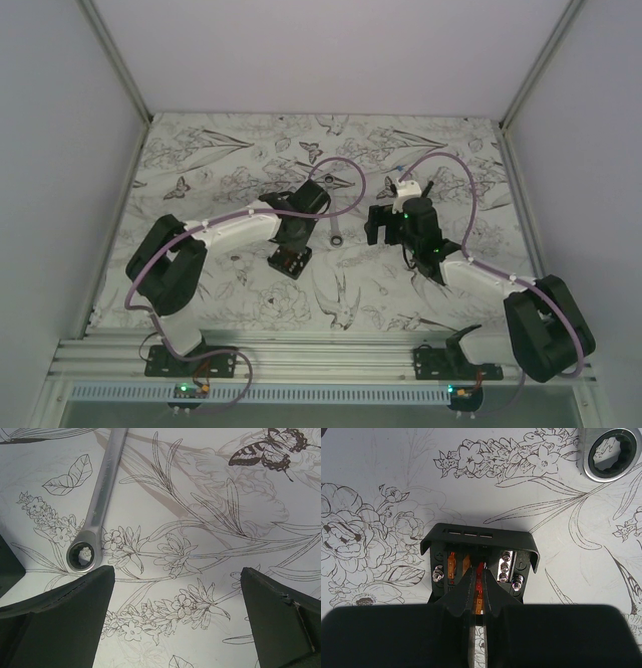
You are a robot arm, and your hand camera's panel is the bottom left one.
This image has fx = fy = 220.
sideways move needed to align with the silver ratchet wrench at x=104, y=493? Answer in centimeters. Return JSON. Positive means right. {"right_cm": -8}
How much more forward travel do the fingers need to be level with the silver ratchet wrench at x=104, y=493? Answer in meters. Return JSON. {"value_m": 0.12}
